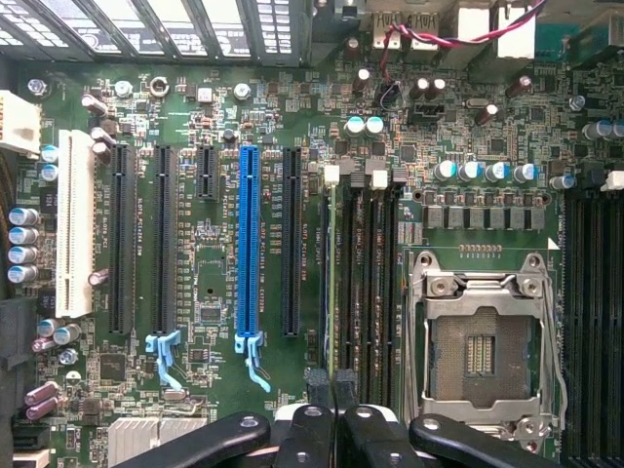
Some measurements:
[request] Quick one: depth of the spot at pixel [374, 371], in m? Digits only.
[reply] 0.191
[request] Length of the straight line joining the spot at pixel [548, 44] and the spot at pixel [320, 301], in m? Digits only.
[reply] 0.173
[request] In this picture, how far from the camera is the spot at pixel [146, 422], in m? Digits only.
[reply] 0.186
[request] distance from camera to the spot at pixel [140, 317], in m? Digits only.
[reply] 0.190
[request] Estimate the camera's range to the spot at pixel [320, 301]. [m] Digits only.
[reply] 0.192
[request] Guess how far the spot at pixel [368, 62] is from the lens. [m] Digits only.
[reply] 0.193
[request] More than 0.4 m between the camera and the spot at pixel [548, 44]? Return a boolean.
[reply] False
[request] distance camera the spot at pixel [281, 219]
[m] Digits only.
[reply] 0.193
